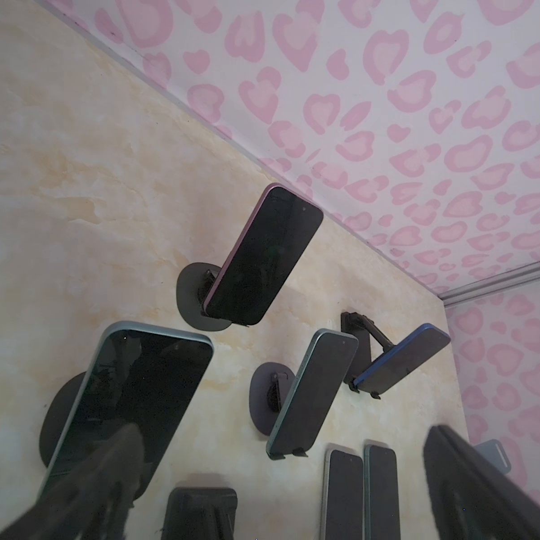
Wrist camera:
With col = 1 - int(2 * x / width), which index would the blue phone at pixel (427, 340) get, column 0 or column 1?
column 0
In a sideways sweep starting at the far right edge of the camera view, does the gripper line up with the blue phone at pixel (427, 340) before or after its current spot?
before
